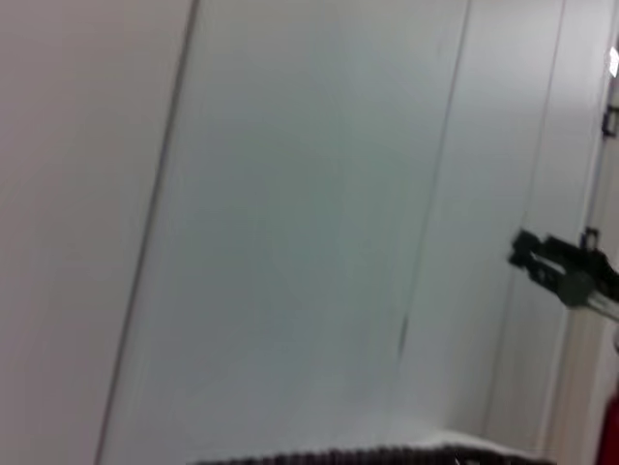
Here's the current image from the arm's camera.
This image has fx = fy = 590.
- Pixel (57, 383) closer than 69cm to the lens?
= yep
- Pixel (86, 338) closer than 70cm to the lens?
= yep
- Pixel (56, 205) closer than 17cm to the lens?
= nope
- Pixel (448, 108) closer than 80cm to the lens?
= yep
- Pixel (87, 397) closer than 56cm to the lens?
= yep
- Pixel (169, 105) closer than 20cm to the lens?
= nope
